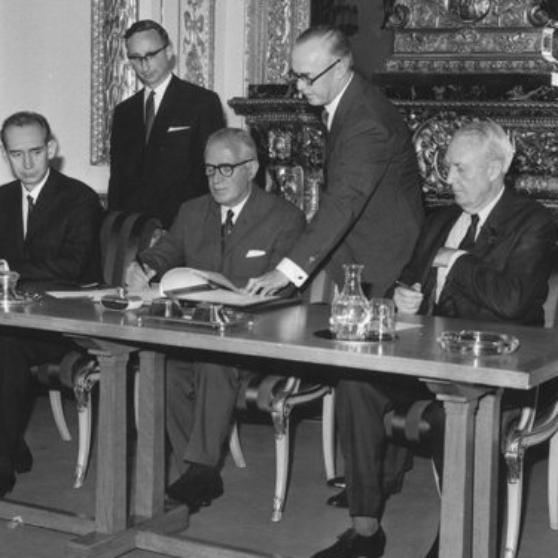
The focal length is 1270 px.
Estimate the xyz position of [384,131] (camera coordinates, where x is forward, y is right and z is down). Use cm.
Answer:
(382, 32, -44)

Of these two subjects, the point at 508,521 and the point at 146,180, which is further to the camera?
the point at 146,180

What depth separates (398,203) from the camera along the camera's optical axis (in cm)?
395

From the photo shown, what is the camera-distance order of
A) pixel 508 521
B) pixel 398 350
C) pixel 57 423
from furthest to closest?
pixel 57 423 > pixel 508 521 > pixel 398 350

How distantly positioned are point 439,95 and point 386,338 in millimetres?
2319

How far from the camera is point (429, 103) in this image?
16.8 feet

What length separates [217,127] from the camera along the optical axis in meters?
4.92

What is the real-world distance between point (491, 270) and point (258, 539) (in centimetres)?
107

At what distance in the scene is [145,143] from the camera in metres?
4.95

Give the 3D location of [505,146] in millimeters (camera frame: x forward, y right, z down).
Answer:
(3613, 645, -378)

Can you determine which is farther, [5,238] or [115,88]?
[115,88]

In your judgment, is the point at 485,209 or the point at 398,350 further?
the point at 485,209

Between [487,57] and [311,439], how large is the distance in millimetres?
1729

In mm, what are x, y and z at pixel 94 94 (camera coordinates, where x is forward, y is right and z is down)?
(5701, -830, -830)

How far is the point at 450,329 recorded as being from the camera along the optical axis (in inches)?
124

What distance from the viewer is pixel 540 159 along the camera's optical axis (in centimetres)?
498

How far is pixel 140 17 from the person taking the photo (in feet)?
18.2

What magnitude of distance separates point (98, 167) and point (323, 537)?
97.9 inches

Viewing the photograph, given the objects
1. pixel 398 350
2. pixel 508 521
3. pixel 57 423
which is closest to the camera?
pixel 398 350

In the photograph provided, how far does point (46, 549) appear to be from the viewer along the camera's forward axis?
3599mm

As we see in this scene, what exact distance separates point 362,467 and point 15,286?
1.16m

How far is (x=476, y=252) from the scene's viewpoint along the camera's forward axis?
361cm

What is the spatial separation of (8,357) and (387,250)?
1.30m
